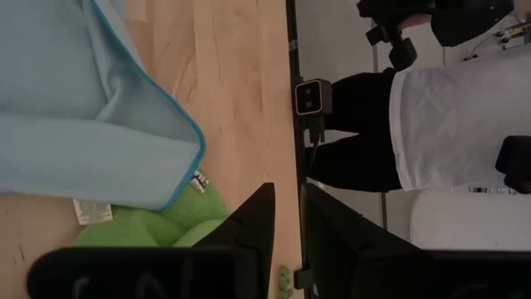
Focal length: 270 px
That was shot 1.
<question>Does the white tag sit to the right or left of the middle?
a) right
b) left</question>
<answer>b</answer>
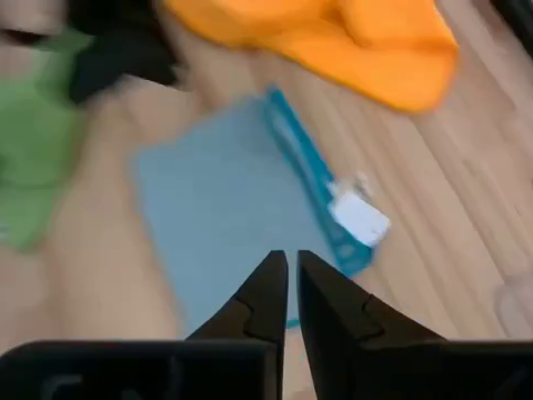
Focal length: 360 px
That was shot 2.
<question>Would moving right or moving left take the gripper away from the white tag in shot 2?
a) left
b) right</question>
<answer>a</answer>
